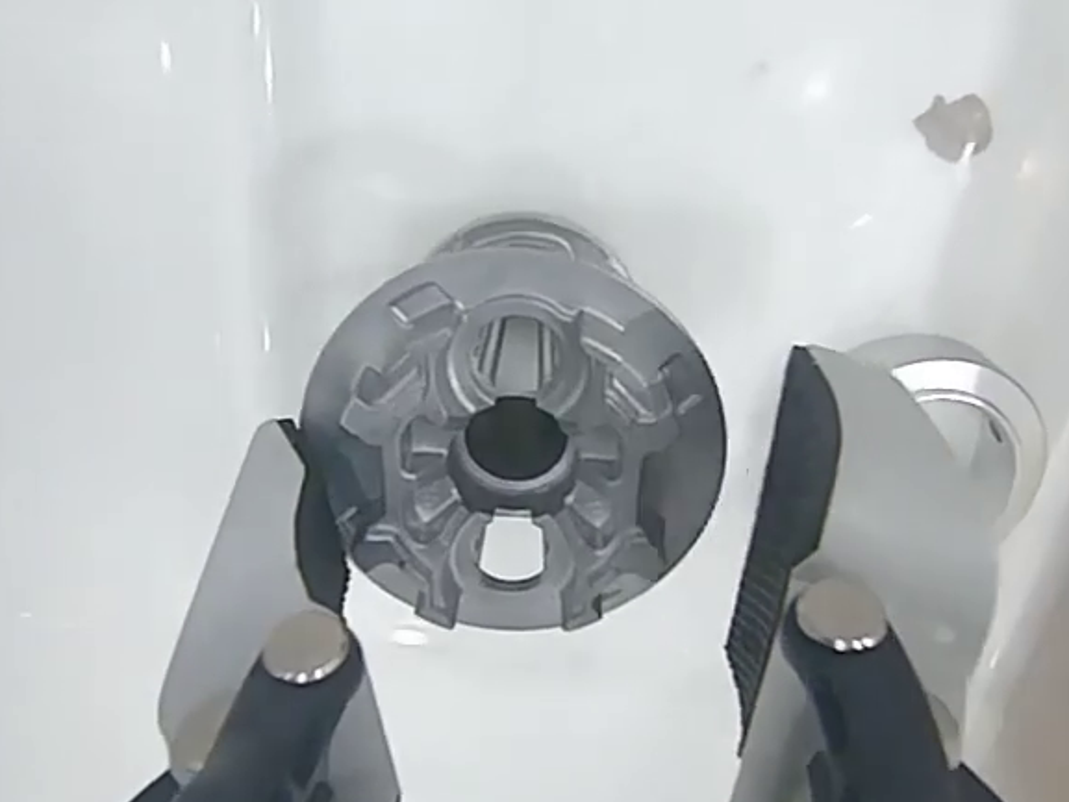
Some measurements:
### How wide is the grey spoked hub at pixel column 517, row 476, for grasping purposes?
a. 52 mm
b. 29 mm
a. 52 mm

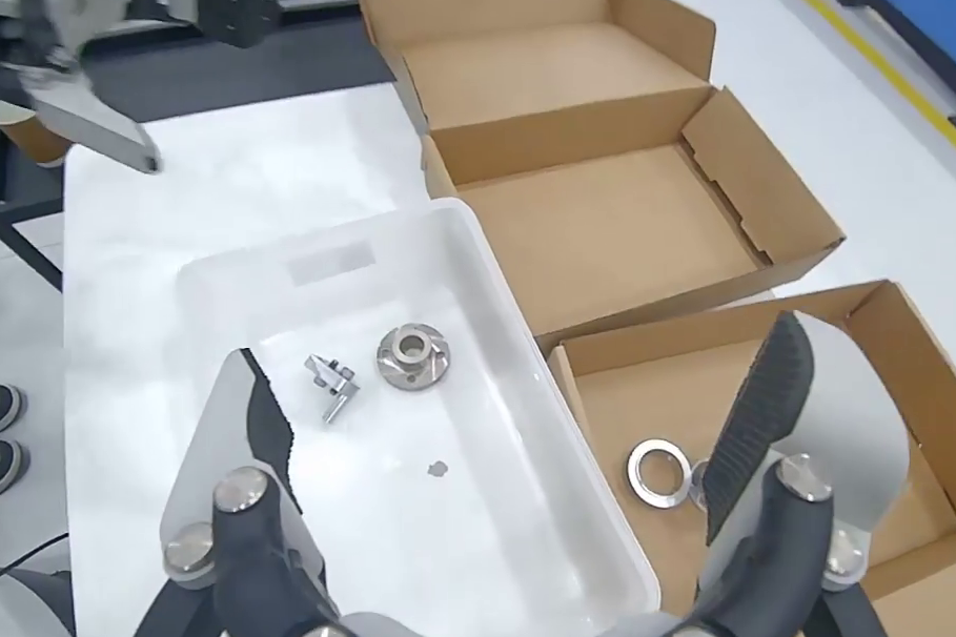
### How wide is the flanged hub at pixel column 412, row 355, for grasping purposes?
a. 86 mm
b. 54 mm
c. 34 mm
b. 54 mm

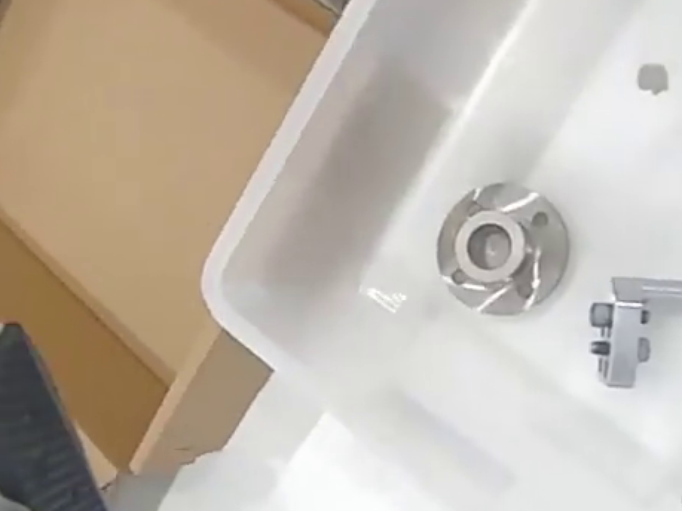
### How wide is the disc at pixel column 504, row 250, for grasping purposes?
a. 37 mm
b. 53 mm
b. 53 mm

